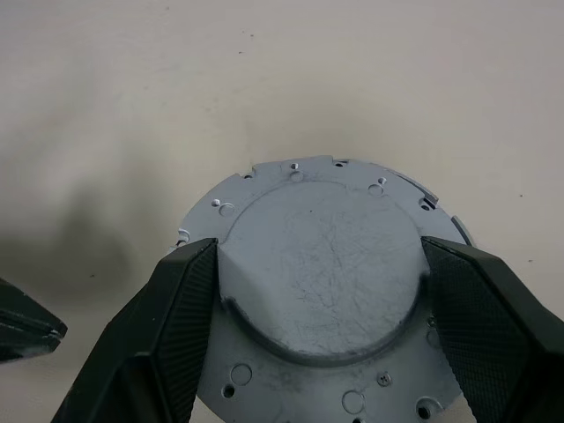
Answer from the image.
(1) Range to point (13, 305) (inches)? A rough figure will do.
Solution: 4 inches
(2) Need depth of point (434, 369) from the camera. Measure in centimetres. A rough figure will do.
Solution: 8 centimetres
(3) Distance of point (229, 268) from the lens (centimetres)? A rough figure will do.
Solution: 9 centimetres
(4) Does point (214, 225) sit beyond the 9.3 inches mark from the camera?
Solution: no
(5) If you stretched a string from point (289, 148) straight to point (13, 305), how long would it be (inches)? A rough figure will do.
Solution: 5 inches
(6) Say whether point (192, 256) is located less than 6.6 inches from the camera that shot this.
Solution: yes
